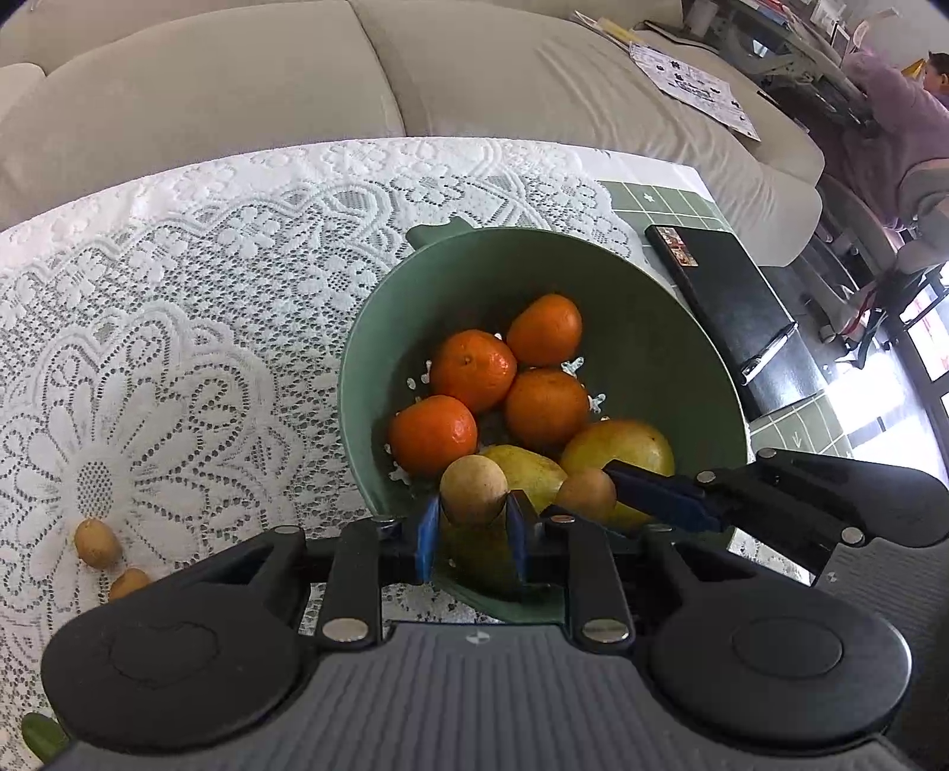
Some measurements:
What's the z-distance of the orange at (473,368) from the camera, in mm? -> about 225 mm
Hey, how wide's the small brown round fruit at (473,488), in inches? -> about 0.9 in
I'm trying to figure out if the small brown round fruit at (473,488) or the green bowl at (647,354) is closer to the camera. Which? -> the small brown round fruit
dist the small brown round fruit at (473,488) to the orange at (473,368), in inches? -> about 3.6 in
